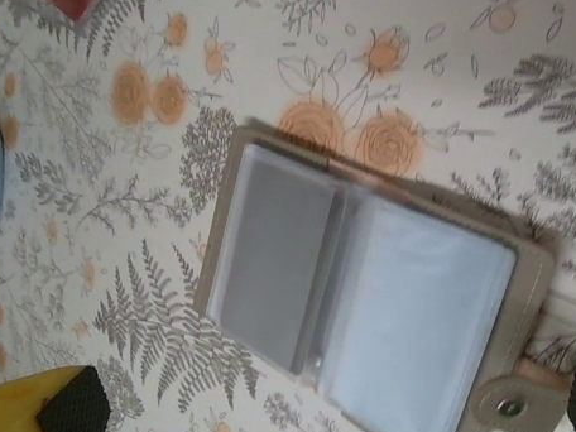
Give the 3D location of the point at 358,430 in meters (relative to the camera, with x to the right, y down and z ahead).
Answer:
(0.031, 0.095, 0.220)

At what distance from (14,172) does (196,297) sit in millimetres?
254

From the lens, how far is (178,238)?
0.962 ft

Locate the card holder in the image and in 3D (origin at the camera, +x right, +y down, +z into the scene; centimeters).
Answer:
(368,300), at (3.3, 3.4, 20.0)

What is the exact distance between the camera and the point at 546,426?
0.15 metres

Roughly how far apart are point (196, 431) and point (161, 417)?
33 millimetres

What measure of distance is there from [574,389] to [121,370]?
1.009 ft

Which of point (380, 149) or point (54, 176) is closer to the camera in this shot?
point (380, 149)

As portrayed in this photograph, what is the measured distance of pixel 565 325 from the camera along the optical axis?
0.16 m

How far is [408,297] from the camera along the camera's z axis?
190 mm

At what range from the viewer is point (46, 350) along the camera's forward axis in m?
0.41

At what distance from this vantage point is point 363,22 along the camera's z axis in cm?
20.3

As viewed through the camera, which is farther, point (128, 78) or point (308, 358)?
point (128, 78)

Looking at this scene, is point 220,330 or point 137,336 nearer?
point 220,330

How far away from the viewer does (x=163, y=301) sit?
12.05 inches

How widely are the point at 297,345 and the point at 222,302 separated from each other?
5.0 centimetres

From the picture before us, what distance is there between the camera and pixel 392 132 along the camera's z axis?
0.651 ft

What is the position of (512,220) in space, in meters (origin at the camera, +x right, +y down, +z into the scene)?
(0.080, 0.002, 0.169)
